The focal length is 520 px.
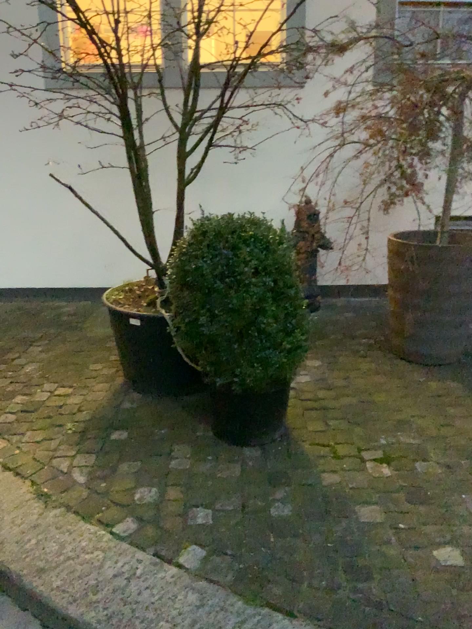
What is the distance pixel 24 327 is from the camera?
386cm

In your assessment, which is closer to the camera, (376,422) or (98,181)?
(376,422)

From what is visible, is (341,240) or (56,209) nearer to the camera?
(341,240)

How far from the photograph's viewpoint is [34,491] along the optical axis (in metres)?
2.04

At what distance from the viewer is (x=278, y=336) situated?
7.02 ft

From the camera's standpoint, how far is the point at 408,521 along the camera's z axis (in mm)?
1863

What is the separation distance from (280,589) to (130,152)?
1797 mm

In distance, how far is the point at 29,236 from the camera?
446 cm

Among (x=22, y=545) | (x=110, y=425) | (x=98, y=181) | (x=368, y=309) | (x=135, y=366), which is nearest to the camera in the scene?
(x=22, y=545)

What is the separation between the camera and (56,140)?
4199mm

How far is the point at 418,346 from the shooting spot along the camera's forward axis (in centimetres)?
316

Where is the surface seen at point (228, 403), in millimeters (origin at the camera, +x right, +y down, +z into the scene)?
(-28, 418, 2281)

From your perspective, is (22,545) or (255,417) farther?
(255,417)

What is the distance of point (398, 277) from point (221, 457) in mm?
1432

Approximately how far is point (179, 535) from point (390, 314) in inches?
72.7

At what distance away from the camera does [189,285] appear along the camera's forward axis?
6.93 ft

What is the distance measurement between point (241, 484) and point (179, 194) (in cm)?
133

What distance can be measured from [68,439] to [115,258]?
7.83 ft

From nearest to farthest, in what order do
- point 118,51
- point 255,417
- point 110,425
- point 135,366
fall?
point 118,51 → point 255,417 → point 110,425 → point 135,366

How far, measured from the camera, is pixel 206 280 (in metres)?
2.05

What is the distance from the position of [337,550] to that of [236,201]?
310cm

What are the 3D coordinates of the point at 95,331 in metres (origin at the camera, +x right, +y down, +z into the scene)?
(-1.01, 0.18, 3.79)

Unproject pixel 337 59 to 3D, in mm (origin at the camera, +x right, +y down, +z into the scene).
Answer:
(497, -1215, 2543)
